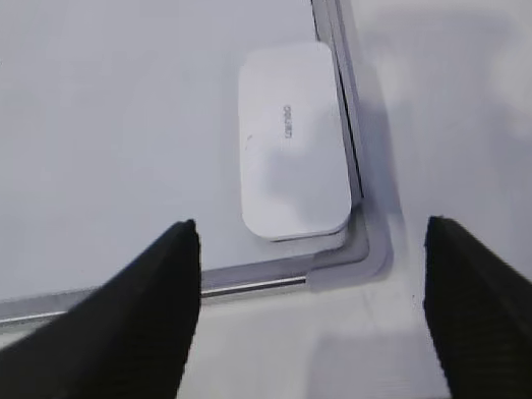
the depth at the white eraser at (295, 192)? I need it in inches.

10.3 in.

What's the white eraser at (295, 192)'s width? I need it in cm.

Something like 5.7 cm.

